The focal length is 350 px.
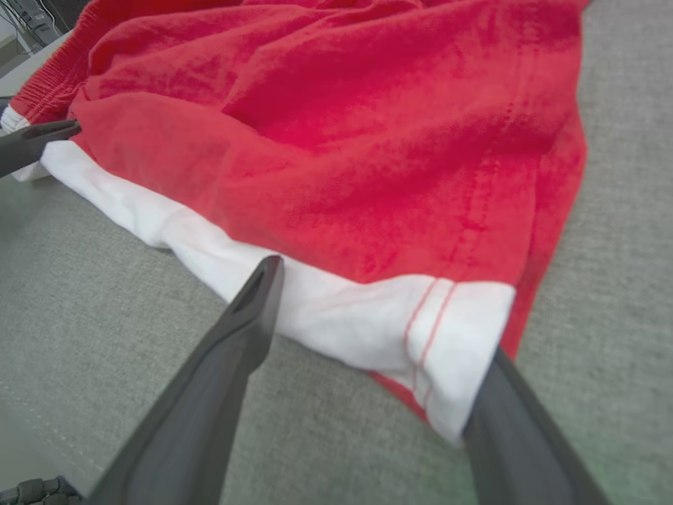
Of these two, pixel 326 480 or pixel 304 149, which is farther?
pixel 304 149

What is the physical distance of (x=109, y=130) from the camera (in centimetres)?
16.8

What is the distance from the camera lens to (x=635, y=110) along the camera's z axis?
0.105m

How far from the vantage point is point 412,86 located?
120 mm

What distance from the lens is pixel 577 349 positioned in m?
0.077

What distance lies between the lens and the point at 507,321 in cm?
8.1

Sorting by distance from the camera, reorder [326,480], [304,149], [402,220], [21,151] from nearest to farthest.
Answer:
[326,480] → [402,220] → [304,149] → [21,151]

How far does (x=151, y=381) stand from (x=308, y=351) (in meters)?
0.053

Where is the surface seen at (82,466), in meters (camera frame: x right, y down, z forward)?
(-0.077, 0.065, 0.104)

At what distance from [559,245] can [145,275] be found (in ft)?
0.470

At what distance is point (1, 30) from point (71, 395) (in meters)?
2.937

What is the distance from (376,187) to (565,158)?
0.056 metres

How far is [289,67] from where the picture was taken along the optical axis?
0.130 m

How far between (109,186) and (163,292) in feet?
0.233

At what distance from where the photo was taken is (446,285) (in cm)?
8.5

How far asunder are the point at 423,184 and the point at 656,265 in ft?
0.211

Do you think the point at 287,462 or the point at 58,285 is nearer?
the point at 287,462

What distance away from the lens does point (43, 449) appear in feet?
0.372

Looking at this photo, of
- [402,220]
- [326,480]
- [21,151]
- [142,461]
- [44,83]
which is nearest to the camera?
[142,461]

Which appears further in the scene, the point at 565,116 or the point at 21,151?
the point at 21,151

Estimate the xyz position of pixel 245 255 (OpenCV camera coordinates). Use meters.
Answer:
(-0.031, 0.001, 0.117)

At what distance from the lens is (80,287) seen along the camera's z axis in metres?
0.144

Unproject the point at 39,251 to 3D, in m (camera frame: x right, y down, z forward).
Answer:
(-0.142, -0.001, 0.166)
